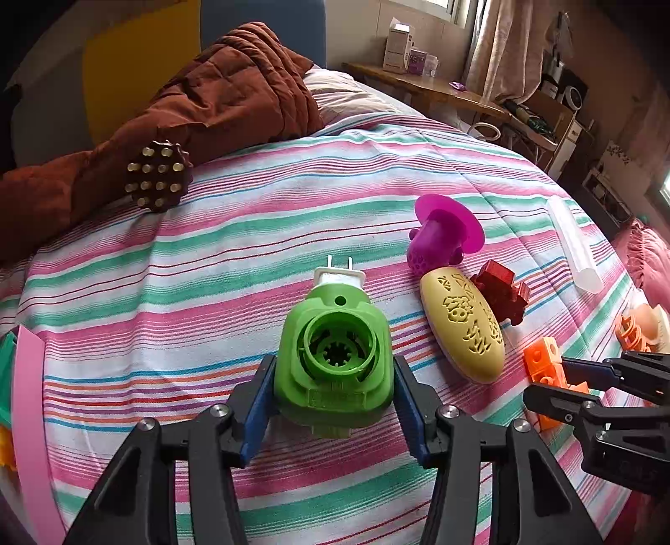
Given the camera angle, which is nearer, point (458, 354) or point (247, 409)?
point (247, 409)

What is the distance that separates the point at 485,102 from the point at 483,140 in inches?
6.65

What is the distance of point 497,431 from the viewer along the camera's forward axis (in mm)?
66

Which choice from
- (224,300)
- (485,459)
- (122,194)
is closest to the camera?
(485,459)

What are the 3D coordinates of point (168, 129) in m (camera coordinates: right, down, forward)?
(-0.162, -0.162, 0.177)

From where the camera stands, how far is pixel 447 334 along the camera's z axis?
0.407ft

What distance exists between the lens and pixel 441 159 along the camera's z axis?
10.77 inches

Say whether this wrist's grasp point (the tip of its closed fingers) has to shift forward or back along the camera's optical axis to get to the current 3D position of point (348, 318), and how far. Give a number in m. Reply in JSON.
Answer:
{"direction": "back", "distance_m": 0.030}

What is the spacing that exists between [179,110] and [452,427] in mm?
345

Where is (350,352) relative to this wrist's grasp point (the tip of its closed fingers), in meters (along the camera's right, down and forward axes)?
(0.007, -0.011, -0.030)

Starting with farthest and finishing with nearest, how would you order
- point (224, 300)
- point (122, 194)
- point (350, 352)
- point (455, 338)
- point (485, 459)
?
point (122, 194) → point (224, 300) → point (455, 338) → point (350, 352) → point (485, 459)

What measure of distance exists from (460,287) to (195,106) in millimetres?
317

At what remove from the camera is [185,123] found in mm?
185

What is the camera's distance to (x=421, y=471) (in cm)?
10.0

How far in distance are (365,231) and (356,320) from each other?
10.3cm

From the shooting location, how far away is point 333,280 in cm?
13.1

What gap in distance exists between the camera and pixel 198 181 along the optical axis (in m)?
0.21

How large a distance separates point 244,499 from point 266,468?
0.81 inches

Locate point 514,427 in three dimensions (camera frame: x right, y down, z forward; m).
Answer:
(0.060, 0.045, 0.061)

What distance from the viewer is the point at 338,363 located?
9.9 centimetres

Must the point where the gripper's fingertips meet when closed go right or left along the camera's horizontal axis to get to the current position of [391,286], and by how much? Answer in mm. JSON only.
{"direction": "right", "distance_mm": 38}

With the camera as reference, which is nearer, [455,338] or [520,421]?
[520,421]

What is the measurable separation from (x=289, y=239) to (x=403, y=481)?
0.537 ft

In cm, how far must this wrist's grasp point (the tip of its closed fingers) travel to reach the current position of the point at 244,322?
5.3

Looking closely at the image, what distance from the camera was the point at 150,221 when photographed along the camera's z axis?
176 millimetres

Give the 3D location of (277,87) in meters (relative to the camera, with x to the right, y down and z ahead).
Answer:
(-0.070, -0.257, 0.240)

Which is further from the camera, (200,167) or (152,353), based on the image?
(200,167)
